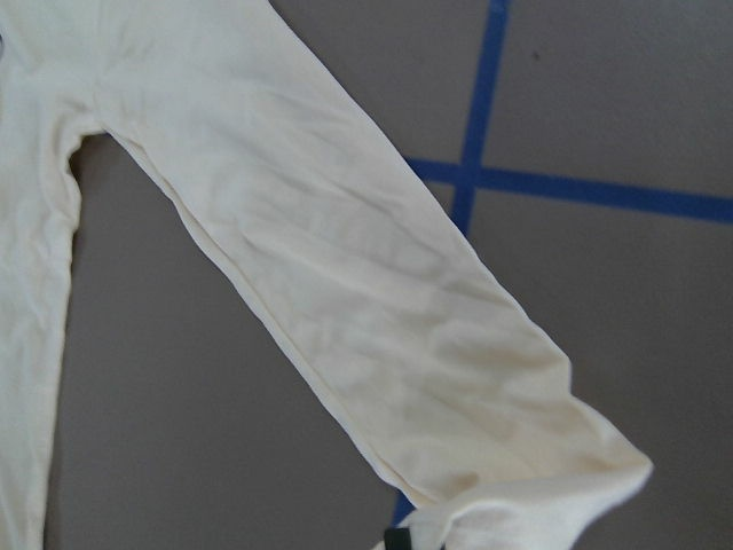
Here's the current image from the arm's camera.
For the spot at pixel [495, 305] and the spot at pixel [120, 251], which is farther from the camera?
spot at pixel [120, 251]
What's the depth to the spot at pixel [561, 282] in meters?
0.24
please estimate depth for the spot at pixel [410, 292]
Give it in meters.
0.26
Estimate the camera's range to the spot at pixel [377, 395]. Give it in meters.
0.27
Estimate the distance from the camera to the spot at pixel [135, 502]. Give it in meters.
0.32
